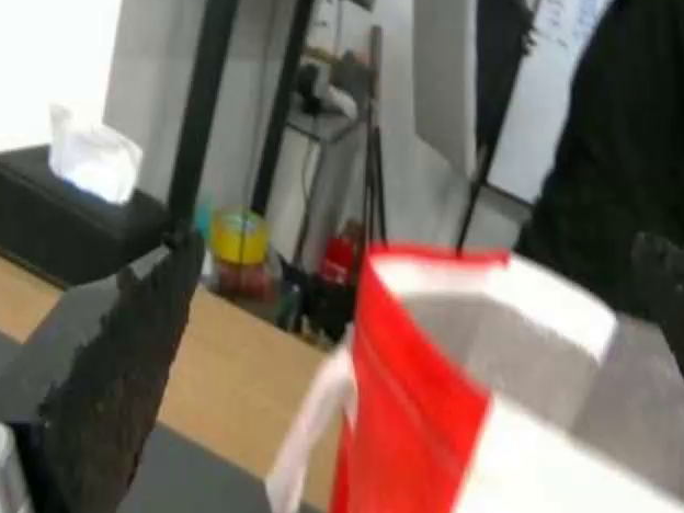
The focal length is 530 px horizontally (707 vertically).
At what distance from the camera does pixel <163, 339> appear? Report lengths in m. Number only. -> 0.107
How far away does pixel <548, 383> sit from the point where this was shot? Report lengths in m. Number only. -> 0.422
Of pixel <282, 237> and the bag at <468, 444>, which lies nearer to the camera? -> bag at <468, 444>
